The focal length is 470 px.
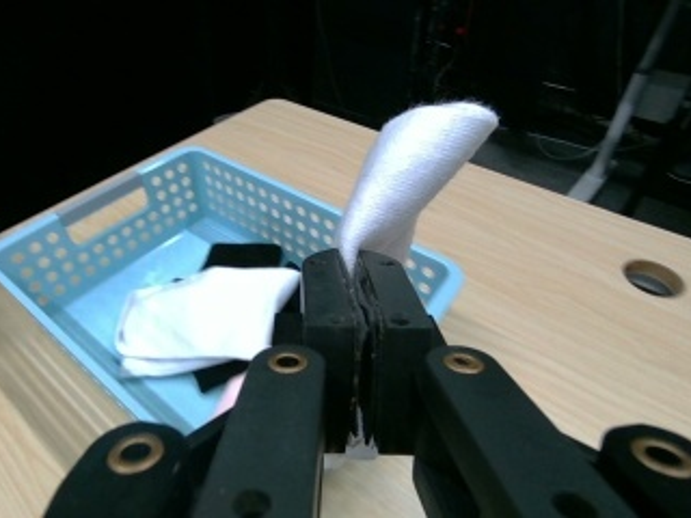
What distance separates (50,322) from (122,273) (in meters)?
0.151

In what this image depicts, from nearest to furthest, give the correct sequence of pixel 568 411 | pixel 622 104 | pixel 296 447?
pixel 296 447, pixel 568 411, pixel 622 104

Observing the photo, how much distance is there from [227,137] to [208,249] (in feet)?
0.772

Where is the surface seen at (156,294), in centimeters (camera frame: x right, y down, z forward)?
(-15.4, 2.9, 37.1)

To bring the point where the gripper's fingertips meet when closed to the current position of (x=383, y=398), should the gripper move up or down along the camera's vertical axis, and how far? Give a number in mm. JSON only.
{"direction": "down", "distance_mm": 17}

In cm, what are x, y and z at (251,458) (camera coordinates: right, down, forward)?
(-1.0, 2.2, 5.1)

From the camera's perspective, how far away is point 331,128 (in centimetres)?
65.4

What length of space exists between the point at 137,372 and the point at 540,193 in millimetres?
458

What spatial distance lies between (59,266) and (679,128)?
3.830 feet

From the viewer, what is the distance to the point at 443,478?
0.234ft

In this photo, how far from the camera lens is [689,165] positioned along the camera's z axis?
3.293ft

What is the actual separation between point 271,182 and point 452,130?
1.032 ft

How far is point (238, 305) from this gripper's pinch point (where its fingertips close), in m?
0.257

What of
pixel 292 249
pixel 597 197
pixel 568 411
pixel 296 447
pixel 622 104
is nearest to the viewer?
pixel 296 447

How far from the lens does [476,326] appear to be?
0.401m

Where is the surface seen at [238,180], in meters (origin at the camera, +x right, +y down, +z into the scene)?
(-0.099, -0.072, 0.425)

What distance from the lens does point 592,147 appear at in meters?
1.870

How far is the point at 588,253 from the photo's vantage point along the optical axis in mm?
474

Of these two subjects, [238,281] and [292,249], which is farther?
[292,249]

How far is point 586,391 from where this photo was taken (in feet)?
1.182

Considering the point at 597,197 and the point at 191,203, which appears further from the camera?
the point at 597,197

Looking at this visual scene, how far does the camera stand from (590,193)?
5.144 ft

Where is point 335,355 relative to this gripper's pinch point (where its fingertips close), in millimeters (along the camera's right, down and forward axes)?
(-1, 10, -34)

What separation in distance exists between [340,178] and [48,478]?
0.407 meters

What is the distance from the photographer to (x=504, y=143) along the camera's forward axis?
1890 mm

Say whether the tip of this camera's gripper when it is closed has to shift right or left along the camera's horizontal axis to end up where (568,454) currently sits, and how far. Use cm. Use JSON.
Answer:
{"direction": "right", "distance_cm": 2.6}
